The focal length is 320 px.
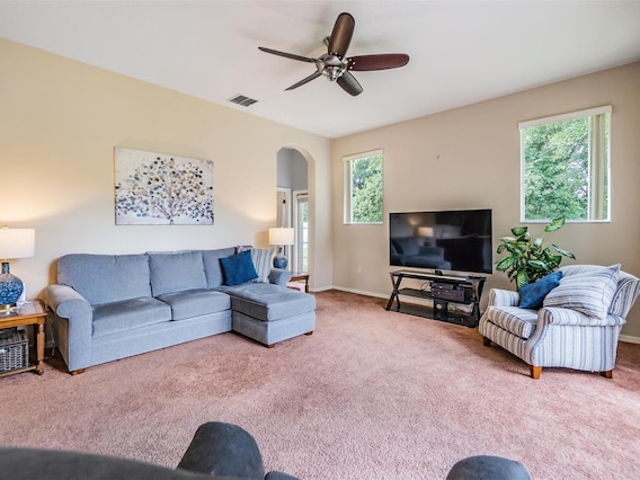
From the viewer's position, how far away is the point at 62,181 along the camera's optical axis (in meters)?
3.30

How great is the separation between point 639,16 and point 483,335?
9.81 feet

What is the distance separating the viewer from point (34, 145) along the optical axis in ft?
10.3

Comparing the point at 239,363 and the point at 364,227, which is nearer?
the point at 239,363

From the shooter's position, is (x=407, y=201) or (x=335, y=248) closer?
(x=407, y=201)

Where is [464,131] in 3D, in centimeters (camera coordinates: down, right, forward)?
(-151, 202, 451)

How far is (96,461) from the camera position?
412 mm

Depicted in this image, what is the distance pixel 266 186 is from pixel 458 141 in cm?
291

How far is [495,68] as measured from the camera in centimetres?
344

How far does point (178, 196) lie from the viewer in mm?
4117

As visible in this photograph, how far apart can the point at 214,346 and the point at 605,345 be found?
339cm

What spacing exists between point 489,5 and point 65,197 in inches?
166

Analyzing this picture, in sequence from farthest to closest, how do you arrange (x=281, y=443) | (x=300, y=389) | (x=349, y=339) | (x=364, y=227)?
(x=364, y=227) > (x=349, y=339) > (x=300, y=389) > (x=281, y=443)

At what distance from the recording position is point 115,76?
360 cm

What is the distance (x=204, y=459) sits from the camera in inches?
30.5

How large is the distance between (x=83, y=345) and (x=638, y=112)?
18.5 ft

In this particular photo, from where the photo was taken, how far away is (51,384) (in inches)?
95.8

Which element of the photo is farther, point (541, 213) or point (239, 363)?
point (541, 213)

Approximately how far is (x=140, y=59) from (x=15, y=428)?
3.26 meters

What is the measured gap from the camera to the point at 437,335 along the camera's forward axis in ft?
12.0

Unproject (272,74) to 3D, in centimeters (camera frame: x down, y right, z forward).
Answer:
(-184, -53, 361)

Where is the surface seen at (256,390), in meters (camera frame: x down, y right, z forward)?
(1.11, -0.47, 2.39)

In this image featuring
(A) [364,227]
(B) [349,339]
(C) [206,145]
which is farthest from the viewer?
(A) [364,227]
